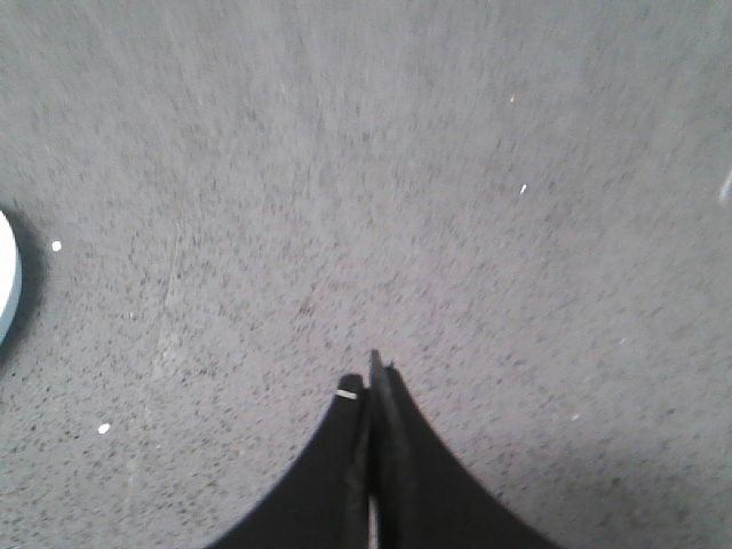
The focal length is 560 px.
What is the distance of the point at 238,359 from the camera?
30.8 cm

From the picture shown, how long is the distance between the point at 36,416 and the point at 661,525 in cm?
31.0

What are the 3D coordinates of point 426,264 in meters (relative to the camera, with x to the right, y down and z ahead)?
(0.037, 0.002, 0.329)

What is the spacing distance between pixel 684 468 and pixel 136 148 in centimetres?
38.2

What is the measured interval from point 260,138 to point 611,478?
29.7cm

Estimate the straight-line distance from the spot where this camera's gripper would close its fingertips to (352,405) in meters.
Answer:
0.022

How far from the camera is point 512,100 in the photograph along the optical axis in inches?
15.48

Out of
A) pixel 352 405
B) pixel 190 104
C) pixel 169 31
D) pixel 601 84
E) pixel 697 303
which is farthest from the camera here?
pixel 169 31

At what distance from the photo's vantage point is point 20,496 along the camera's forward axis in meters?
0.280

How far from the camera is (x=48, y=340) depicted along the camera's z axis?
32.7 centimetres

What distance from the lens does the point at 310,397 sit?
292 millimetres

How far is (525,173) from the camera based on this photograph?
1.175ft

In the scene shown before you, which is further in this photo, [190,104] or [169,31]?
[169,31]

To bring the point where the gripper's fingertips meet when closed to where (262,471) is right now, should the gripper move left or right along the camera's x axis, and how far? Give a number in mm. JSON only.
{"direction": "left", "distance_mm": 52}

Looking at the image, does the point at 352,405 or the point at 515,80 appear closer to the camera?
the point at 352,405

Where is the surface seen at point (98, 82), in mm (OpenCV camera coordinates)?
(-208, -140, 448)

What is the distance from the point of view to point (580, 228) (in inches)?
13.07

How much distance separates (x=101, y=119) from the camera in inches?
16.71

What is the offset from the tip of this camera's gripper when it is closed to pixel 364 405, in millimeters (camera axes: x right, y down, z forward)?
(-3, -7, -20)

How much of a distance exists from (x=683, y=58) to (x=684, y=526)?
31.0cm

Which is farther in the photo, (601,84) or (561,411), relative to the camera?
(601,84)

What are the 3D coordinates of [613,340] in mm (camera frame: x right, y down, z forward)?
(130, 41, 293)

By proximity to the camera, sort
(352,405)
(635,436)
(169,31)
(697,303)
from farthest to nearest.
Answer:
1. (169,31)
2. (697,303)
3. (635,436)
4. (352,405)

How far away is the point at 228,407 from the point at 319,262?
98mm

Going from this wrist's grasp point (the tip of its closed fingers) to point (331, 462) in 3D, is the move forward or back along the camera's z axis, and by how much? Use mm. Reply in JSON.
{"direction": "back", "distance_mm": 37}

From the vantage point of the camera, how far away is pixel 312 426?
285 mm

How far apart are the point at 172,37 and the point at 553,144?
12.54 inches
